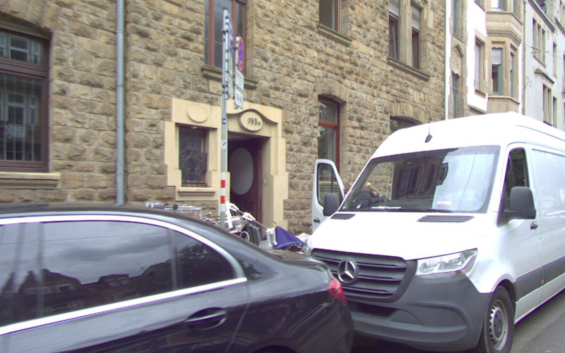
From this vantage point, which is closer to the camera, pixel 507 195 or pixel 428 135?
pixel 507 195

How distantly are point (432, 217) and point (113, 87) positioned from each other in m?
4.81

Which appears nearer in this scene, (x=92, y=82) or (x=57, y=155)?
(x=57, y=155)

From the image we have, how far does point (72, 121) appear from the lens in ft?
17.9

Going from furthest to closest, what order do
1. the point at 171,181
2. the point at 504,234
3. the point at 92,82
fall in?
the point at 171,181
the point at 92,82
the point at 504,234

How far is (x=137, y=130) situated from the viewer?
5968mm

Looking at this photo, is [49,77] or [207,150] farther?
[207,150]

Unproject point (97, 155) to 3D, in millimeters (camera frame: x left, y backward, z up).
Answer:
(2720, -5688, 301)

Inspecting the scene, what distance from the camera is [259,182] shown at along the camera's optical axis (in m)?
8.27

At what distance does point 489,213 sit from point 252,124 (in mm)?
4838

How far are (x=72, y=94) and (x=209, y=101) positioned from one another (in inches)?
85.6

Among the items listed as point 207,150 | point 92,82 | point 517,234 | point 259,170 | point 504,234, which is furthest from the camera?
point 259,170

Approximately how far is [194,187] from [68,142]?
1.96 m

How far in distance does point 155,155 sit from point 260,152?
8.61ft

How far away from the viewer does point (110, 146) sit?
5828 millimetres

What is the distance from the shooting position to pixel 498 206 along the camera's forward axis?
374cm

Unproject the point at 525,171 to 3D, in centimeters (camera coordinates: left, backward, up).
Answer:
(-273, -447, 5)

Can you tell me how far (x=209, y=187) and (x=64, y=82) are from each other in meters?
2.64

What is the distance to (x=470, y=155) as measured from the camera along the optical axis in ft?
16.6

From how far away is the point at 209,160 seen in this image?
6.95 meters

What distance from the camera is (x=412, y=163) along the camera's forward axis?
4654mm

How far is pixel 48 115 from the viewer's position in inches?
215

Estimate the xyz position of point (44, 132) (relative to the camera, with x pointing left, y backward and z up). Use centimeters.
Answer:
(336, -547, 60)
